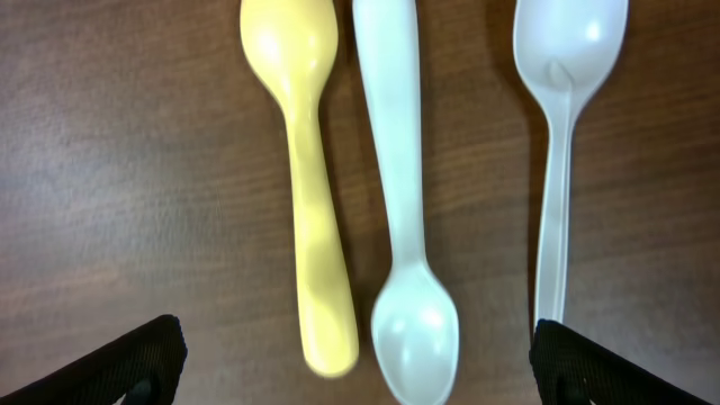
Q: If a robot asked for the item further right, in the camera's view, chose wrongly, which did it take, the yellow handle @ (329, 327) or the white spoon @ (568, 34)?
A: the yellow handle
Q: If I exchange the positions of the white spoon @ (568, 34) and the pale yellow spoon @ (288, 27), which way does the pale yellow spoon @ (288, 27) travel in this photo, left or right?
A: right
